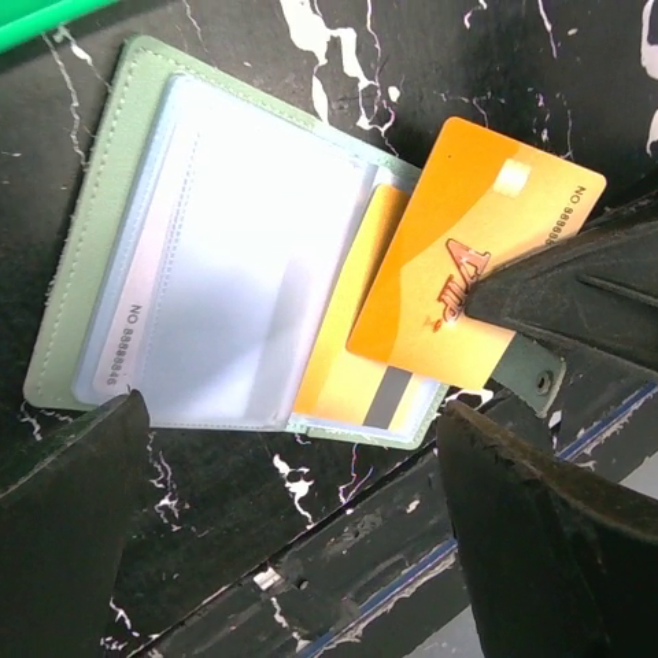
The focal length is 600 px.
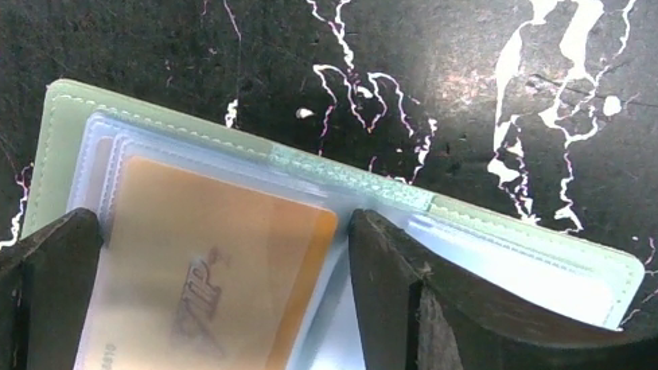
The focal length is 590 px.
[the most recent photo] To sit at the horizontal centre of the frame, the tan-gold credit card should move right.
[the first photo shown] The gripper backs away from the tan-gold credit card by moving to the left.
